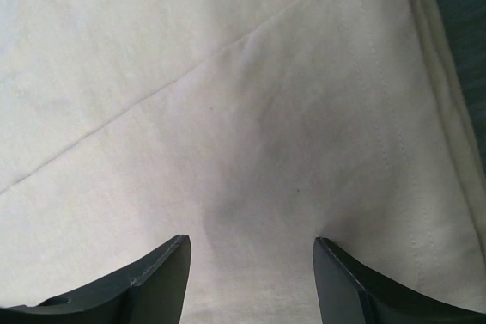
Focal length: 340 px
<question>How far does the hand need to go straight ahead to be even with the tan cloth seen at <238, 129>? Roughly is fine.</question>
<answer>Around 4 centimetres forward.</answer>
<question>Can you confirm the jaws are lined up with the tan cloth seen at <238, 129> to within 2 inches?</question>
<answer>yes</answer>
